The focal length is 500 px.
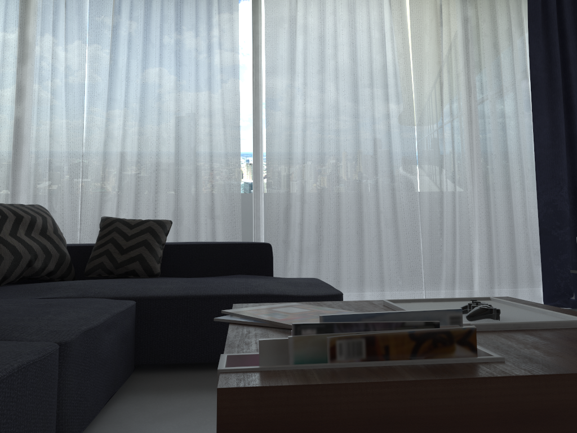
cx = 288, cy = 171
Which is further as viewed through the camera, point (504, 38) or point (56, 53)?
point (504, 38)

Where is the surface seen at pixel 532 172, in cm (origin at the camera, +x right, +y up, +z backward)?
(183, -1, -373)

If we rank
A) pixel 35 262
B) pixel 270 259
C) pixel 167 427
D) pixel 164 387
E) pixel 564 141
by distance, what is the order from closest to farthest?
pixel 167 427
pixel 164 387
pixel 35 262
pixel 270 259
pixel 564 141

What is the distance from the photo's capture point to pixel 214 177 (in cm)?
354

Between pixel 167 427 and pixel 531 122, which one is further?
pixel 531 122

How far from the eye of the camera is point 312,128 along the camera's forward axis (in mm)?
3671

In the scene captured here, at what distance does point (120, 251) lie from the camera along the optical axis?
2.65 meters

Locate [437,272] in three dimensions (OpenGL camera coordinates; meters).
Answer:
(1.06, -0.72, -3.55)

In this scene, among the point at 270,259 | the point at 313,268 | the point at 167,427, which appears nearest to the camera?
the point at 167,427

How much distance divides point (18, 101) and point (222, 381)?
11.4ft

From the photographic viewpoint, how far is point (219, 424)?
591mm

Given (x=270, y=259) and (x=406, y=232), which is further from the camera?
(x=406, y=232)

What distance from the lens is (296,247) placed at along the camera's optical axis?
11.5 feet

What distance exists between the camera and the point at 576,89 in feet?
12.5

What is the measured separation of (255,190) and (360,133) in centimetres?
87

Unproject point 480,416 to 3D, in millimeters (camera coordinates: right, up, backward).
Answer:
(239, -304, -619)

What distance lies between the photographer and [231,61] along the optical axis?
12.1 feet

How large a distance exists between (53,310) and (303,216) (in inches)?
85.5

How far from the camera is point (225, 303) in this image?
2016mm

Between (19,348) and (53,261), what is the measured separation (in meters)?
1.67

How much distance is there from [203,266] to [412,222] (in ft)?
5.20

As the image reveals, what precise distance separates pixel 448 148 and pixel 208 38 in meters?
1.96

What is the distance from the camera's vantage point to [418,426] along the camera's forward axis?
61cm
